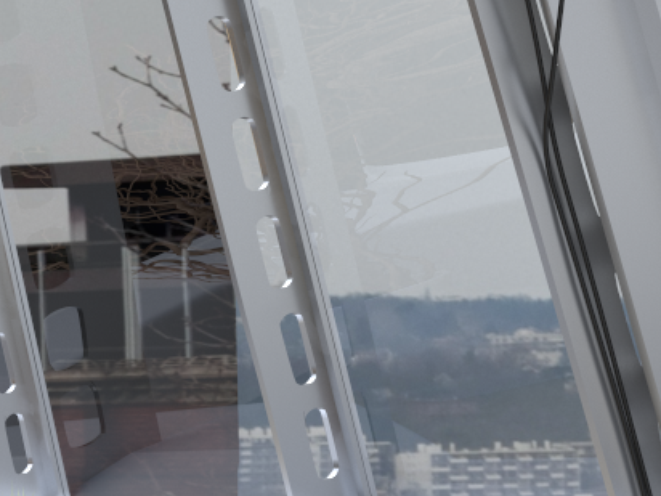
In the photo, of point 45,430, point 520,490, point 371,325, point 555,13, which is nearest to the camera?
point 555,13

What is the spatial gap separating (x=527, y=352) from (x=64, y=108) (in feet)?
6.38

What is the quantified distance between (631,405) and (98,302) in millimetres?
2427

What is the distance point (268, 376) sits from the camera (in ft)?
13.6

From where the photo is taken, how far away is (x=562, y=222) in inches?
106

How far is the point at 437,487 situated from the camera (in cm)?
396

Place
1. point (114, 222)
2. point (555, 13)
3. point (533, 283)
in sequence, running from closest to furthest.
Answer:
point (555, 13) → point (533, 283) → point (114, 222)

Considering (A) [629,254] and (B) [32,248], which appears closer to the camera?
(A) [629,254]

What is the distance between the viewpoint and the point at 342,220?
4.03 metres

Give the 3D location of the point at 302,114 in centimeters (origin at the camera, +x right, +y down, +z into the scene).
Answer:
(-8, -38, 407)

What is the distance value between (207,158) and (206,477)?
1206 millimetres

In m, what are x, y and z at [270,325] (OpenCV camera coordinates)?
(-0.18, 0.23, 4.16)

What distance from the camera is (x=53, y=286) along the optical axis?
4.84 metres

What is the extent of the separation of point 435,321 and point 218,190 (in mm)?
766

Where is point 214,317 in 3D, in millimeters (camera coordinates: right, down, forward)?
(-372, 220, 4522)

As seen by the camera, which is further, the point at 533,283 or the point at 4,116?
the point at 4,116

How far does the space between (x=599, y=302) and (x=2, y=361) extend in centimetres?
290

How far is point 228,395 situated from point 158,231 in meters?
0.57

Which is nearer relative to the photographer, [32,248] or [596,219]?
[596,219]

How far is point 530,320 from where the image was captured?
3.37 meters

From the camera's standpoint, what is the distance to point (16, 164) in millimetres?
4796

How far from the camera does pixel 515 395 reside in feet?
11.5

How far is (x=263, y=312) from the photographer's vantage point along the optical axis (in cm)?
415
